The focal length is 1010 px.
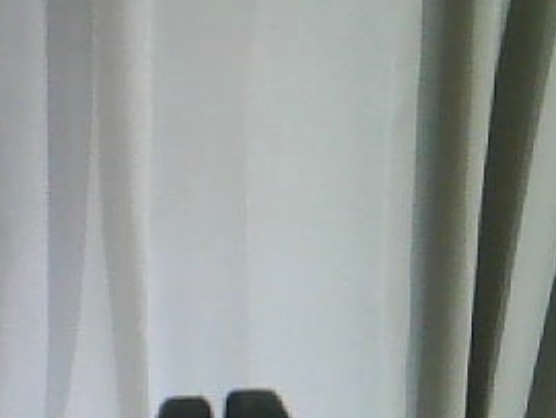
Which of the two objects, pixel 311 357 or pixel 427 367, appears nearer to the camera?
pixel 311 357

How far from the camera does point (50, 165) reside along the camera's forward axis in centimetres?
85.5

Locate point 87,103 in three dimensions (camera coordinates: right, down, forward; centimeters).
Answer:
(-15.8, -8.7, 83.7)

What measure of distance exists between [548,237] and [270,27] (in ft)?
1.160

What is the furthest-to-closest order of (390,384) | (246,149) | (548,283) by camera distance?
(548,283) > (390,384) > (246,149)

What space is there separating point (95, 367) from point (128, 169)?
19.9 centimetres

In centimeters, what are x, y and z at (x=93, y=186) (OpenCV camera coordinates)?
(-15.4, -1.9, 84.3)

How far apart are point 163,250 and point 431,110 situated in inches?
11.11

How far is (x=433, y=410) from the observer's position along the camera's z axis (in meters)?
1.040

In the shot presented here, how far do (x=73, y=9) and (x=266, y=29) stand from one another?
0.515 ft

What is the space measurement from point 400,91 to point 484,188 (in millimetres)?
200

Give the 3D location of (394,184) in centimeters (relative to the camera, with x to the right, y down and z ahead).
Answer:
(9.6, -2.0, 84.8)

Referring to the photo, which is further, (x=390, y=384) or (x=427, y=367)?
(x=427, y=367)

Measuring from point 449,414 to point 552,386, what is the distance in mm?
127

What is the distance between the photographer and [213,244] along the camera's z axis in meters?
0.847

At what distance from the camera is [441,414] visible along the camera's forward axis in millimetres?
1040

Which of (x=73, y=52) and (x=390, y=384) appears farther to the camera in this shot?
(x=390, y=384)

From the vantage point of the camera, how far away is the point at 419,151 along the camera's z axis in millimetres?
883

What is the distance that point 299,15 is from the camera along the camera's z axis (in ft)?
2.661

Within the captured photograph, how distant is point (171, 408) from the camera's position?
11.0 centimetres

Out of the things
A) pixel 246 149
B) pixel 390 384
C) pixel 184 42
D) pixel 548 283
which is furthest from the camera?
pixel 548 283

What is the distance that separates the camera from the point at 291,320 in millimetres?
881

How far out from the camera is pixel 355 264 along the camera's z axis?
0.868 meters
